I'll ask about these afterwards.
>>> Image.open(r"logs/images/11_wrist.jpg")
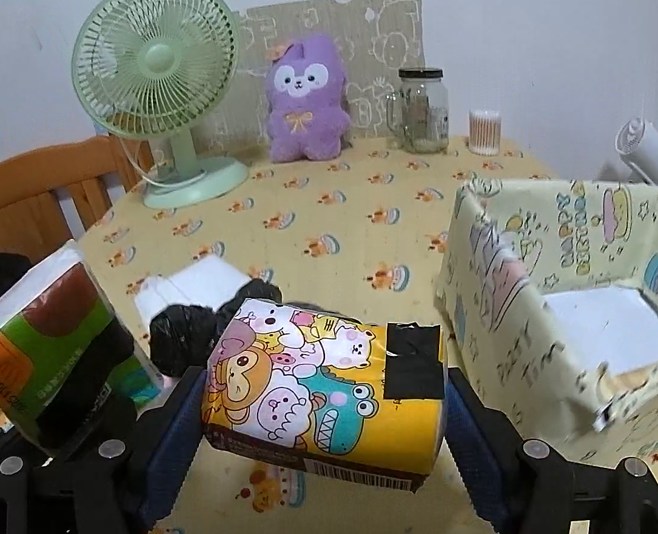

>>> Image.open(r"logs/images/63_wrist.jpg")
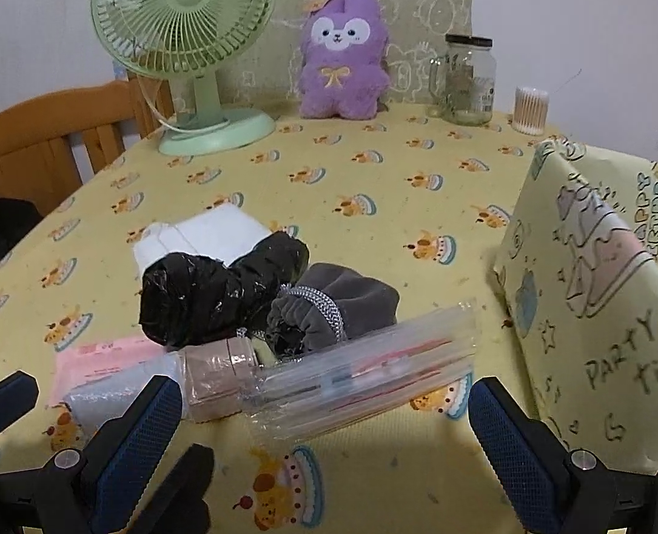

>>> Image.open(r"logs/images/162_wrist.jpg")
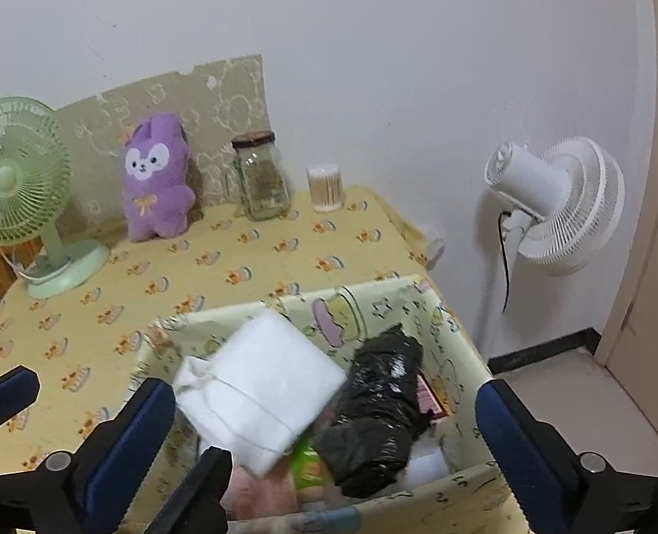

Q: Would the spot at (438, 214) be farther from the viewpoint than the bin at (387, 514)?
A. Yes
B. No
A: A
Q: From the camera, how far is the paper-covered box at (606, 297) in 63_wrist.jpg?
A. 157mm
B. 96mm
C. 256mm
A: B
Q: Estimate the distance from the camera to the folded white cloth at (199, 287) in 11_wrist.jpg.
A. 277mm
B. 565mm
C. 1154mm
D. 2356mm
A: A
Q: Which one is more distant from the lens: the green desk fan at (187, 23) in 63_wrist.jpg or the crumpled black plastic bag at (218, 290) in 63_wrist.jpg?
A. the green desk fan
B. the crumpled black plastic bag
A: A
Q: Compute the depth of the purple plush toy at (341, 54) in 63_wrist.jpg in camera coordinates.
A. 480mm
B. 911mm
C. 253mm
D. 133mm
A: A
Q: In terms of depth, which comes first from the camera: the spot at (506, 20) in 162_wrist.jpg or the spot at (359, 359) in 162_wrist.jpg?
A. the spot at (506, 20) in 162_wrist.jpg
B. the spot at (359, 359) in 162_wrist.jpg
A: B
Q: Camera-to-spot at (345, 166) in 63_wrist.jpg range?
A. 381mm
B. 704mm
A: A
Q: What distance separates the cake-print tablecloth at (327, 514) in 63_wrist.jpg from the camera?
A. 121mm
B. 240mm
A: A
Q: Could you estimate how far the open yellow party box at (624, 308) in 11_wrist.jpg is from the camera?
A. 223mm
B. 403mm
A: A
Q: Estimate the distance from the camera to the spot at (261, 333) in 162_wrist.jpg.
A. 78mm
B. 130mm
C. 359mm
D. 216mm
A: D
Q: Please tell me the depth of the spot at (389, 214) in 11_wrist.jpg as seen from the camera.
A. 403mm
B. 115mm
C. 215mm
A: A
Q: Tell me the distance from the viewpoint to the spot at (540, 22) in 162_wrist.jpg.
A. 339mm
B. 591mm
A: B
